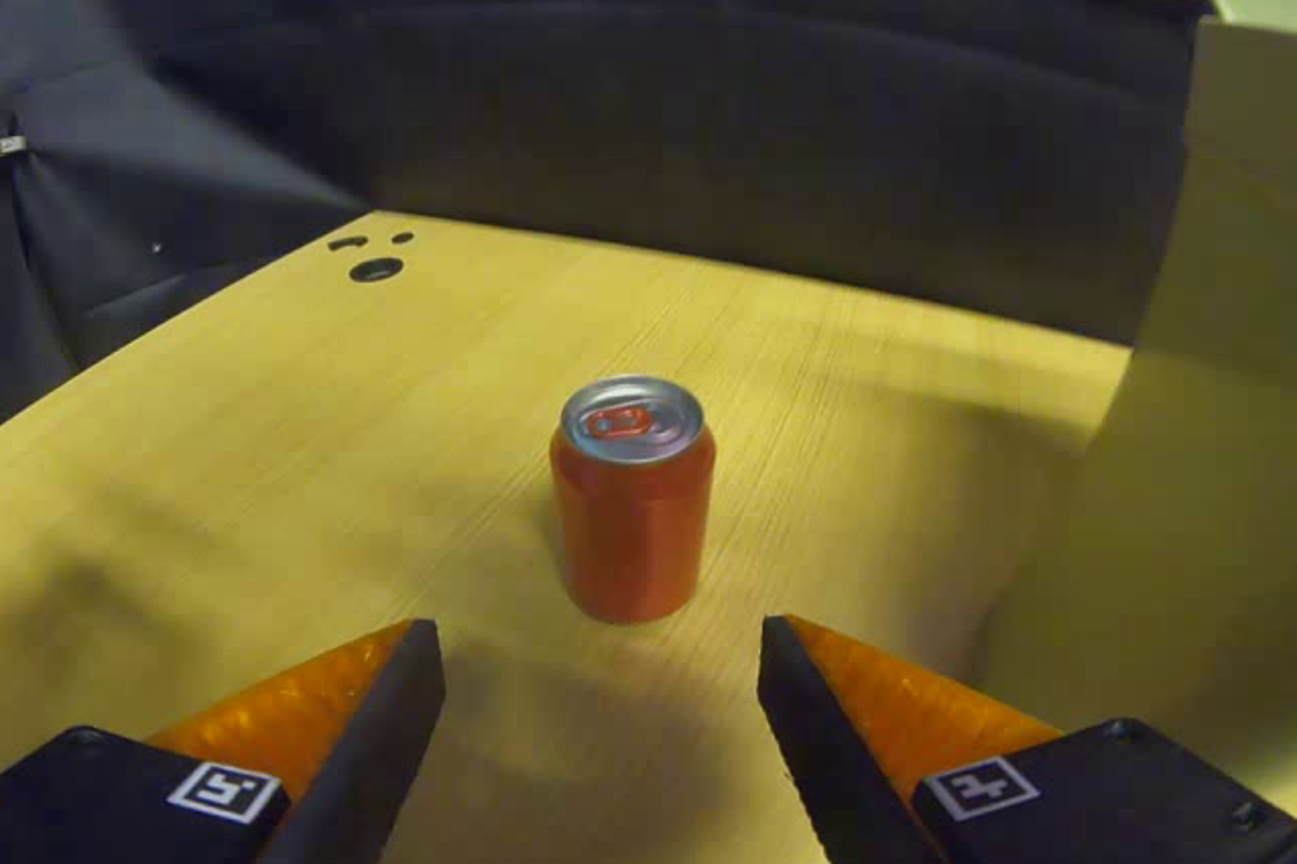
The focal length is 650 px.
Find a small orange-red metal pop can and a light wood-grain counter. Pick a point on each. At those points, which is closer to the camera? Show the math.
Small orange-red metal pop can: pixel (633, 501), depth ≈ 22.9 cm
Light wood-grain counter: pixel (273, 460), depth ≈ 38.6 cm
Comparison: 22.9 < 38.6
Closer: small orange-red metal pop can
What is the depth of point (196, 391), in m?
0.46
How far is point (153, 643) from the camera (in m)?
0.26
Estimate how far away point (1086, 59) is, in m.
0.28
